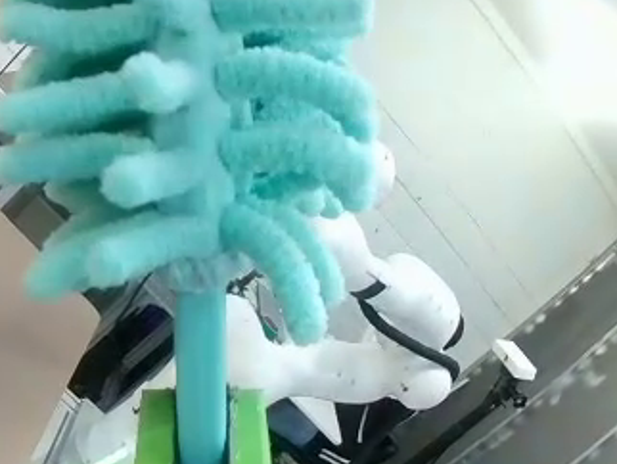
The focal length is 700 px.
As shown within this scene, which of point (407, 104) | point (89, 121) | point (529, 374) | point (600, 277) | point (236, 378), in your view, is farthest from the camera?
point (600, 277)

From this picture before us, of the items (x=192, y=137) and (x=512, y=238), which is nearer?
(x=192, y=137)

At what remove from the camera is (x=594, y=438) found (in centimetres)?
322.3

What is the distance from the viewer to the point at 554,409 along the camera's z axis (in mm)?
3615

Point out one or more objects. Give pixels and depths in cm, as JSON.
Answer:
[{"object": "fluffy teal chenille duster", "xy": [184, 33], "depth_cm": 9.9}]

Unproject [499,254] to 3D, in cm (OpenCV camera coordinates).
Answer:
(118.5, 12.9, 420.5)

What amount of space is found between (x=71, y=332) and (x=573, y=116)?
3358 millimetres

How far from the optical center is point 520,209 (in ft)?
13.520

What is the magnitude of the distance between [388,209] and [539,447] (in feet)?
5.242

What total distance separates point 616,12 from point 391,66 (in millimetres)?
1535

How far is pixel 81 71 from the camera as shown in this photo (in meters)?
0.101

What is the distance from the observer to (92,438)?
3.796ft

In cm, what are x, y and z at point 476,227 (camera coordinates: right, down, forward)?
(101.9, -3.2, 414.1)

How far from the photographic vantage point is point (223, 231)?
10.8 cm

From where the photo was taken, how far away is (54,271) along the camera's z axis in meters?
0.101

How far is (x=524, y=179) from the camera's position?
4060 mm

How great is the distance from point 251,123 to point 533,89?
4079 mm
